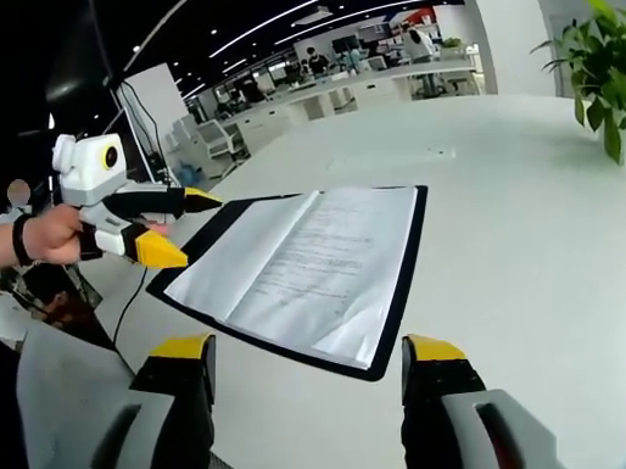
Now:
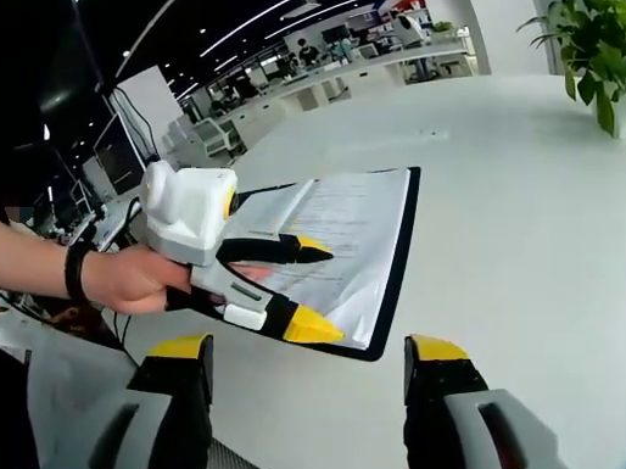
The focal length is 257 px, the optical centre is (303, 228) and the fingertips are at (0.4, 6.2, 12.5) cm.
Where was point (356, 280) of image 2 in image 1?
[361, 299]
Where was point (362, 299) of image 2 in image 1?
[366, 318]
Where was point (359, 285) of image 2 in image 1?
[363, 305]
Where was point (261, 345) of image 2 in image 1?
[262, 358]
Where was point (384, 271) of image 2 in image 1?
[388, 291]
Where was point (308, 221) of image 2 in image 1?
[312, 234]
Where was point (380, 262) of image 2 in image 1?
[385, 282]
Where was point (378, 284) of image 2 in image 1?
[382, 304]
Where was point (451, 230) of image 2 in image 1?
[456, 253]
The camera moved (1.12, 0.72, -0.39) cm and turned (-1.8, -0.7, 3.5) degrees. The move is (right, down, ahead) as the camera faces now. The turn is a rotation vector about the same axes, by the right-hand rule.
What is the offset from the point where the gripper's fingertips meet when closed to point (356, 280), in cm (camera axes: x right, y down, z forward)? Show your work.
In image 1: (361, 299)
Lens distortion: small
Corrected for the turn = (361, 299) rotated by (1.8, 0.7, -3.5) degrees = (368, 287)
Disparity in x = 368 - 356 = 12 px
Pixels from centre = 368 - 303 = 65 px
Depth = (focal length * move right - pixels from centre * move ahead) / disparity = (257 * 1.12 - 65 * (-0.39)) / 12 = (287.84 - (-25.35)) / 12 = 313.19 / 12 = 26.1 cm
Right of the camera ≈ 5.6 cm
Down from the camera ≈ 5.4 cm
Offset = (right, down, depth) - fingertips = (5.6, 5.4, 26.1) - (0.4, 6.2, 12.5) = (5.2, -0.8, 13.6) cm
Between the fingers? no
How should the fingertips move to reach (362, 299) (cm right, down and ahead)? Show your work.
In image 1: (366, 318)
Lens distortion: too large to triangulate
Depth ≈ 23.6 cm
Right of the camera ≈ 5.6 cm
Down from the camera ≈ 6.8 cm
Offset = (right, down, depth) - fingertips = (5.6, 6.8, 23.6) - (0.4, 6.2, 12.5) = (5.2, 0.6, 11.1) cm
Between the fingers? no
